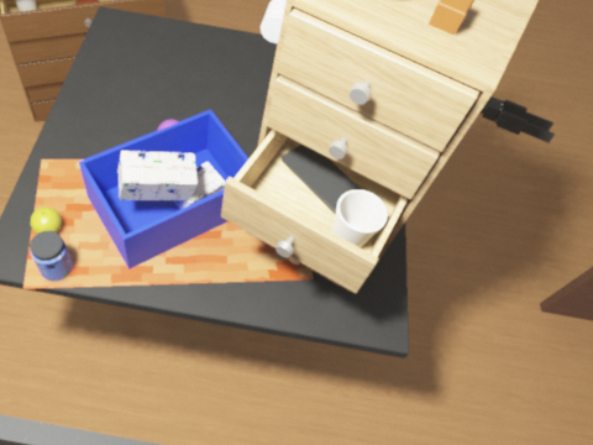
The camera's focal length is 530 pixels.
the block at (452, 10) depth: 653 mm
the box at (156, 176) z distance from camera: 963 mm
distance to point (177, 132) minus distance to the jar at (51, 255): 199 mm
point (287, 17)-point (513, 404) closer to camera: point (287, 17)
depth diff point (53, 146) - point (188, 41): -257 mm
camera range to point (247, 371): 1723 mm
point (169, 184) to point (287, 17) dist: 411 mm
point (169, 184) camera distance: 972 mm
